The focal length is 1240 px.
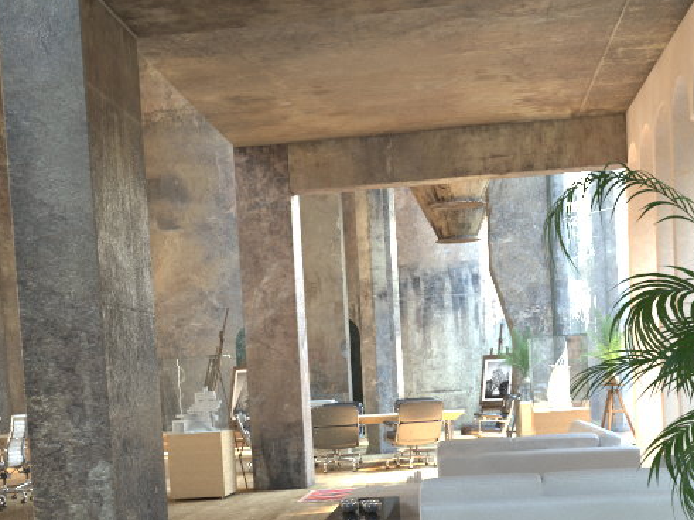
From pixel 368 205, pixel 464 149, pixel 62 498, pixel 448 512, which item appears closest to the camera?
pixel 448 512

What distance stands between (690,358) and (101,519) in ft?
10.9

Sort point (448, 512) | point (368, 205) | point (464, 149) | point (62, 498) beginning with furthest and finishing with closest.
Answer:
point (368, 205) > point (464, 149) > point (62, 498) > point (448, 512)

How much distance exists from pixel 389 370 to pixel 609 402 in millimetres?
6263

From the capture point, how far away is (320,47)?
10.4 metres

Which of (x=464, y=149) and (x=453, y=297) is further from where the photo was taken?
(x=453, y=297)

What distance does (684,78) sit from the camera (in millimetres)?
10657

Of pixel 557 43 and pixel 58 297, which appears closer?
pixel 58 297

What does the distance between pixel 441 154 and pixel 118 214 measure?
298 inches

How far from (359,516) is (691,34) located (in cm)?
495

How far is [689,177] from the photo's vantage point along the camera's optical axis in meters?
10.9

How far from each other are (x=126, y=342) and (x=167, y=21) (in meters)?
1.88

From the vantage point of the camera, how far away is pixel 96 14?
680 centimetres

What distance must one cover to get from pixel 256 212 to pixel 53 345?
7877mm

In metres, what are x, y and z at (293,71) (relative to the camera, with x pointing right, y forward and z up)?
(-0.47, 11.10, 1.59)

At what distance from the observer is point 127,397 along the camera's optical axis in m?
6.70

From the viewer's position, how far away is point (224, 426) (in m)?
29.5

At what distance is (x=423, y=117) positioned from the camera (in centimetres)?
1339

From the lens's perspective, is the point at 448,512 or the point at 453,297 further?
the point at 453,297

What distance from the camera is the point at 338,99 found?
40.3 feet

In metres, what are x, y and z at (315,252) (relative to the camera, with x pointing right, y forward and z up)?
(-0.53, 21.10, 0.11)

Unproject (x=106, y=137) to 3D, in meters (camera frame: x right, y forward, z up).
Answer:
(-1.28, 6.77, 0.64)

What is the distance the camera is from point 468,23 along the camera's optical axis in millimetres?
10053
